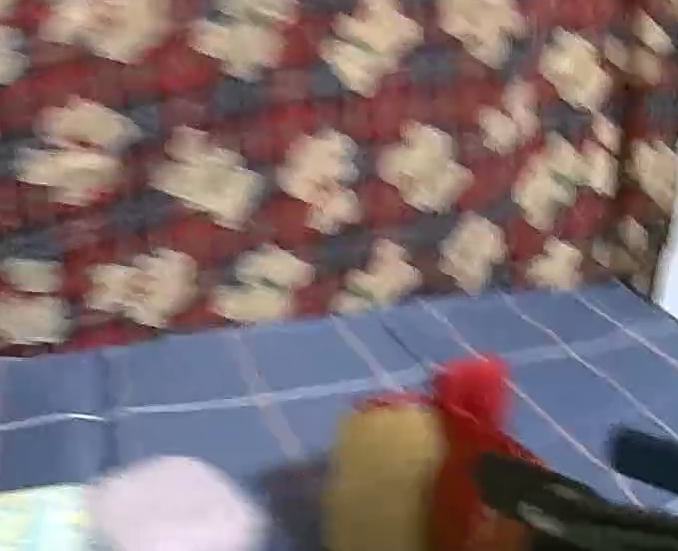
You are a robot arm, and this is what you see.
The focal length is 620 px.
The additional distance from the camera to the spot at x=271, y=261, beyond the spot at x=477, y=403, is 24.4 cm.
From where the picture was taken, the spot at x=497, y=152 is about 53.1 cm away.
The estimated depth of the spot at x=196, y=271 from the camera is 46.0 cm.
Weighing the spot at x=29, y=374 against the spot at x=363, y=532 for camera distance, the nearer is the spot at x=363, y=532.
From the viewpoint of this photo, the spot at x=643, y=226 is 60.7 cm away.
